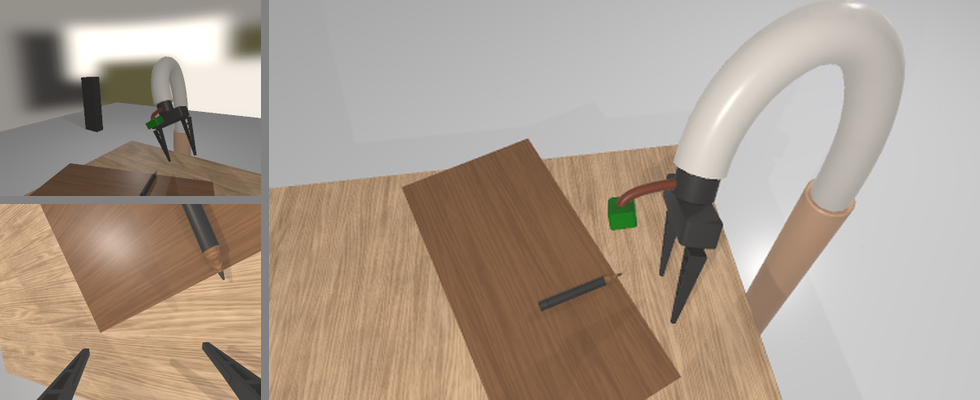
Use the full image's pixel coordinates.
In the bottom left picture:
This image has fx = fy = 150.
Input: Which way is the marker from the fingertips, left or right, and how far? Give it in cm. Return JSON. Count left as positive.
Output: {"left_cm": -5.3}
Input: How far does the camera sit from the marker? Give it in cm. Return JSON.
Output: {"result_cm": 13.4}
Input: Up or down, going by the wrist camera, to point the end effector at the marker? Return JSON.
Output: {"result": "up"}
